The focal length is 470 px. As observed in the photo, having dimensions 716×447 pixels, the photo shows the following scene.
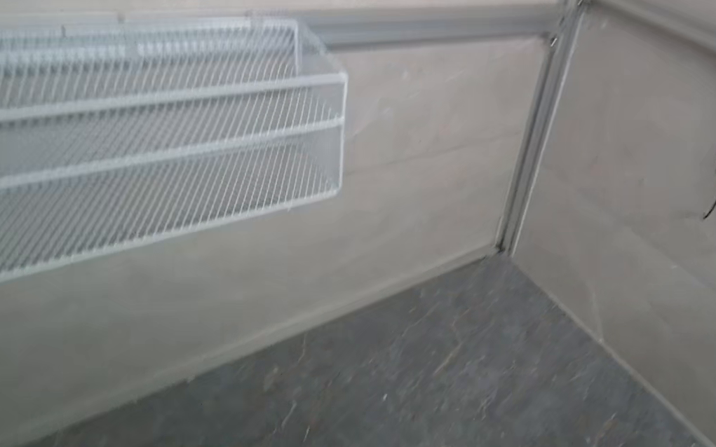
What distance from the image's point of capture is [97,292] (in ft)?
2.07

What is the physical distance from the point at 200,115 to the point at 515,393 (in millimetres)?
535

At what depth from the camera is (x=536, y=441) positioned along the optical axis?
60.5 centimetres

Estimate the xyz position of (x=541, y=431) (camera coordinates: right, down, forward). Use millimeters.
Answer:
(266, 282, 617)

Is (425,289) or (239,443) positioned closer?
(239,443)

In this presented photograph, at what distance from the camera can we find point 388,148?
0.72 metres

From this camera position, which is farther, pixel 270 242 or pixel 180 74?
pixel 270 242

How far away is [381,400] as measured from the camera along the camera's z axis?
671 millimetres

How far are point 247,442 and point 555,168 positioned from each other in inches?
25.13

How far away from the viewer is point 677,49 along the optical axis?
575mm

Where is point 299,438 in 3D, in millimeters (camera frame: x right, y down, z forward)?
(-71, 267, 631)

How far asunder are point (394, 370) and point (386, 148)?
314 millimetres

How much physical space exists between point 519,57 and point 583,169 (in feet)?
0.67

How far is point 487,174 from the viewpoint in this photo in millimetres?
849

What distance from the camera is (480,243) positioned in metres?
0.94

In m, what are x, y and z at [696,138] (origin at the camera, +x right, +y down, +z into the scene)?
(0.459, -0.112, 0.571)

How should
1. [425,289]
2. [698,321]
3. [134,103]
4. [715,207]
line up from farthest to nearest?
[425,289], [698,321], [715,207], [134,103]

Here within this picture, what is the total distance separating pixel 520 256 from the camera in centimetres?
94.8

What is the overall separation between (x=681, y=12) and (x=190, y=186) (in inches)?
24.02

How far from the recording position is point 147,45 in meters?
0.49

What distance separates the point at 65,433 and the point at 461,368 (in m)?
0.52

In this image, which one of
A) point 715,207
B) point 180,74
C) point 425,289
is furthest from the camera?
point 425,289

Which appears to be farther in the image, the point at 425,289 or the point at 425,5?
the point at 425,289
